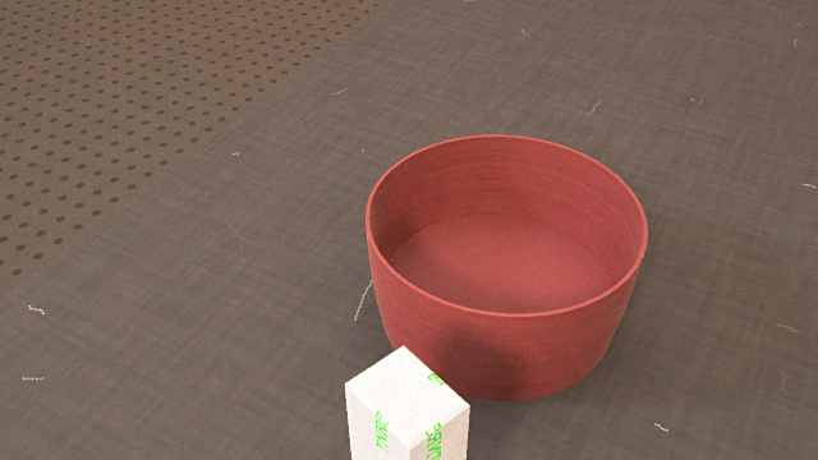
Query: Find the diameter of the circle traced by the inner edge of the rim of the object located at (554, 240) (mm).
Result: Approximately 84 millimetres
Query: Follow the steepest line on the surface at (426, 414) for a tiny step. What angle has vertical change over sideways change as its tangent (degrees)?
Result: Approximately 0°
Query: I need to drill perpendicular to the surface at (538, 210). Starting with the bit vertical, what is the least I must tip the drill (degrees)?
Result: Approximately 83°
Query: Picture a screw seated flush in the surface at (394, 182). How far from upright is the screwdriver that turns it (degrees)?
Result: Approximately 88°
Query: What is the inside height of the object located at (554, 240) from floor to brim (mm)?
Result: Approximately 33 millimetres
